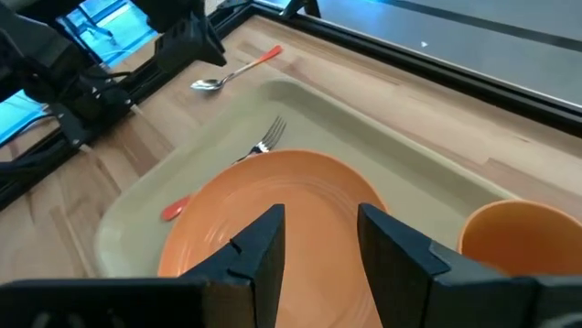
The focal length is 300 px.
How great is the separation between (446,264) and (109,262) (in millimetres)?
404

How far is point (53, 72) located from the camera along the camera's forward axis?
43.0 centimetres

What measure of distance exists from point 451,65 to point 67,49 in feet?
1.82

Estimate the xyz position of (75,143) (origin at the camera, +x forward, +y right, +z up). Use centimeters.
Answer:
(50.3, -36.3, 3.5)

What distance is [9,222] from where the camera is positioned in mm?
477

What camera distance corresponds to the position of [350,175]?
32.4 cm

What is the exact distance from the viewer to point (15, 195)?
0.50 metres

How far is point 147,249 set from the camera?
1.232 ft

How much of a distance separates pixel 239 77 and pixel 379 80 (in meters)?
0.24

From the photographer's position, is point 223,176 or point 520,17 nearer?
point 223,176

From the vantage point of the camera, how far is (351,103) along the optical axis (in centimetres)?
42.3

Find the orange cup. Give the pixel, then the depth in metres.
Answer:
[511,239], 0.218 metres

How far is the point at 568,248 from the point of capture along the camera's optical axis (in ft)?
0.61

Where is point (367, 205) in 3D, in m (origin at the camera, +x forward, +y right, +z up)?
(0.103, 0.027, -0.015)

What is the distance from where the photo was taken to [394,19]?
1966mm

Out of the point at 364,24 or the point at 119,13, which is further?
the point at 119,13

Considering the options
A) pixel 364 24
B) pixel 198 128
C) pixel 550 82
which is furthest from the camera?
pixel 364 24

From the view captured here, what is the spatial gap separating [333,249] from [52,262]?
0.39m
